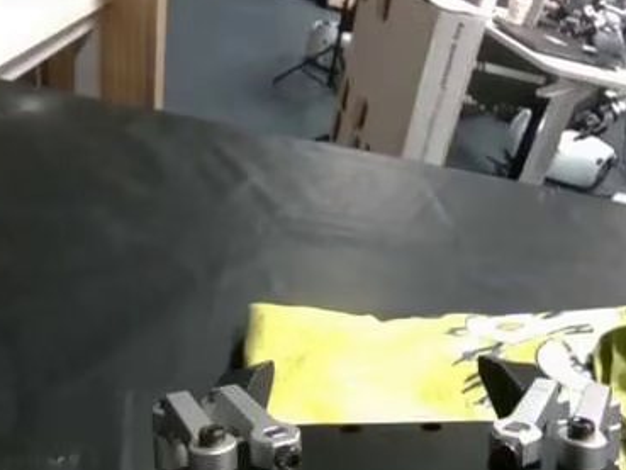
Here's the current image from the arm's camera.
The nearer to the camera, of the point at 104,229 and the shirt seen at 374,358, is the shirt seen at 374,358.
